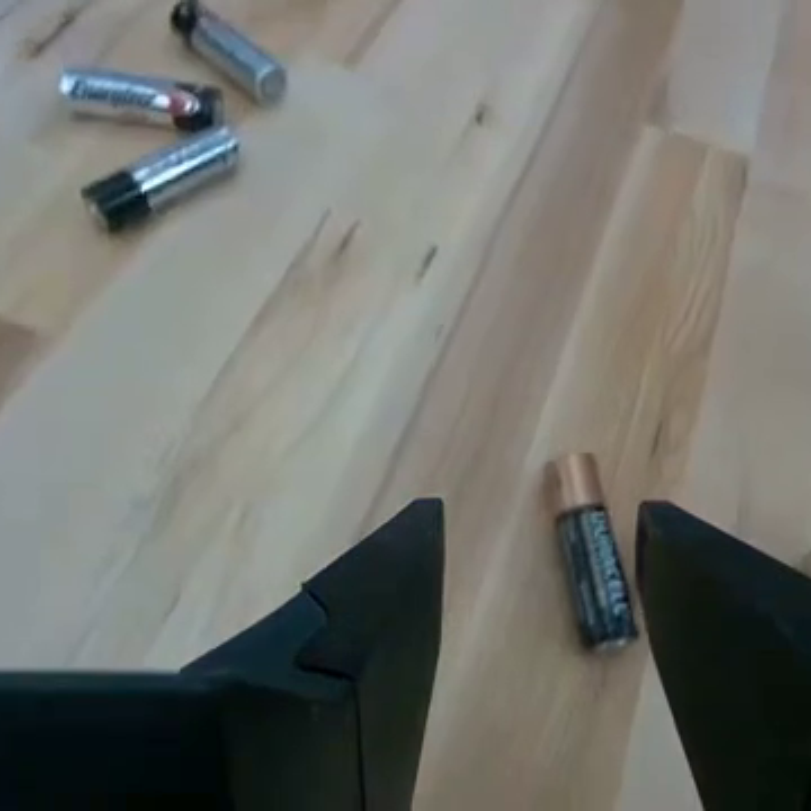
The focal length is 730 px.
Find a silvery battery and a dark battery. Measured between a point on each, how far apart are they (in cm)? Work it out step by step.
Silvery battery: pixel (104, 93), depth ≈ 23.9 cm
Dark battery: pixel (575, 487), depth ≈ 19.1 cm
Gap in the image plane ≈ 19.4 cm
Depth gap = 23.9 - 19.1 = 4.8 cm
Total distance = √(gap in the image plane² + depth gap²) = √(19.4² + 4.8²) = 20.0 cm
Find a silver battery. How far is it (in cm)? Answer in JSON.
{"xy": [221, 43], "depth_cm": 25.9}
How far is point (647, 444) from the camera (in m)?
0.21
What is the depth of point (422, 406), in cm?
20.9
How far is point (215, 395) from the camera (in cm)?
20.1
